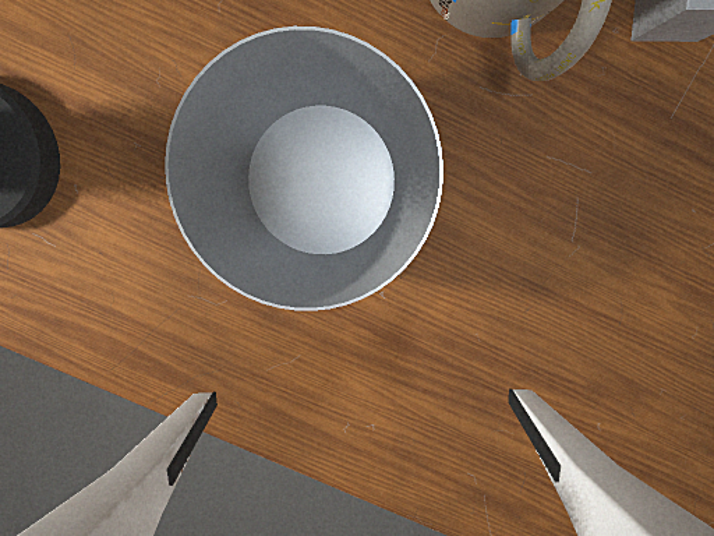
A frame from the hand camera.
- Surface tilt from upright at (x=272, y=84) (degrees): 11
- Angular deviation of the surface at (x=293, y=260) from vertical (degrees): 18
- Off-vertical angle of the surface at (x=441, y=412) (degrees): 90
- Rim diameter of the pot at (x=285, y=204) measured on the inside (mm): 115
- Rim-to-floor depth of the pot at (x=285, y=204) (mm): 83
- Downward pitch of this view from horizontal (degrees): 80
